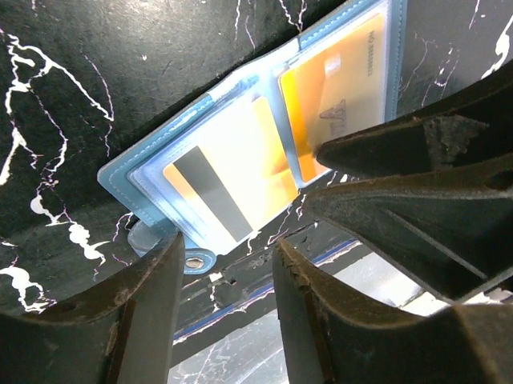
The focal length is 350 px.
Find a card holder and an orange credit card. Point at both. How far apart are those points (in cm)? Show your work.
Card holder: pixel (208, 179), depth ≈ 16.4 cm
Orange credit card: pixel (333, 84), depth ≈ 16.6 cm
Offset in the image plane ≈ 7.5 cm
Depth offset = 16.6 − 16.4 = 0.2 cm
Straight-line distance = √(offset in the image plane² + depth offset²) = √(7.5² + 0.2²) = 7.5 cm
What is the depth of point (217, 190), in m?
0.172
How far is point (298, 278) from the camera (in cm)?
9.1
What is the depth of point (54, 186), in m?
0.138
